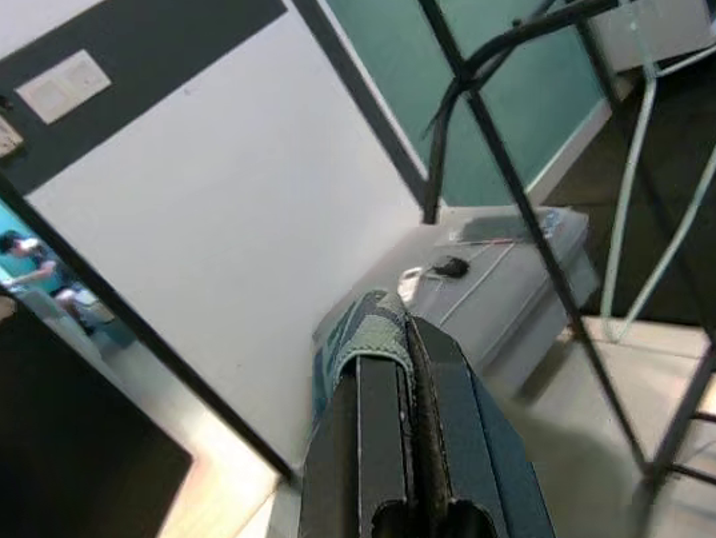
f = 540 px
> Estimate depth: the surface at <482, 423>. Use mm.
Roughly 77 millimeters from the viewpoint.
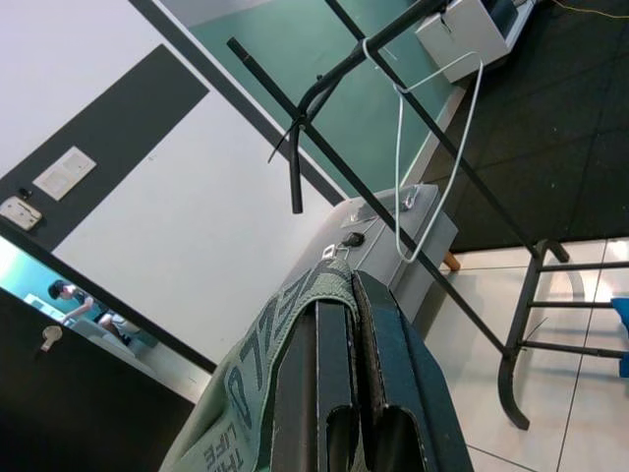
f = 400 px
> Estimate depth: the surface at <82, 86>. Use mm.
Roughly 1149 millimeters from the viewpoint.
